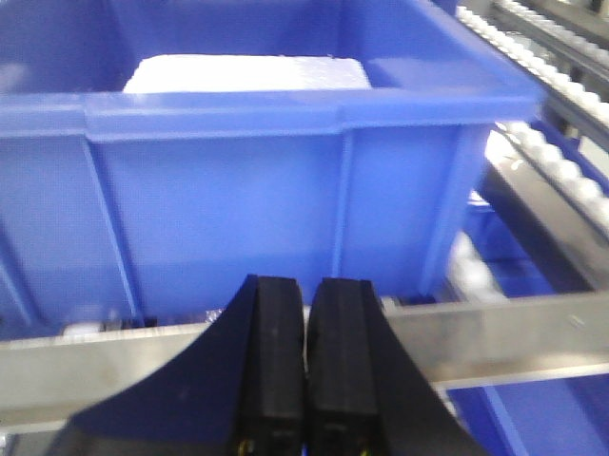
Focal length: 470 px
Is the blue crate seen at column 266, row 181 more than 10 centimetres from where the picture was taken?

yep

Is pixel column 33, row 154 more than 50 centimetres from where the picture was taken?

nope

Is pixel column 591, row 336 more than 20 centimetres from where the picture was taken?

yep

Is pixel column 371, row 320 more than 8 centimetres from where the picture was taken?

yep

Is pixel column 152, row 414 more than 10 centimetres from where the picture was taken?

nope

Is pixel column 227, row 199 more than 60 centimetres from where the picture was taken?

nope

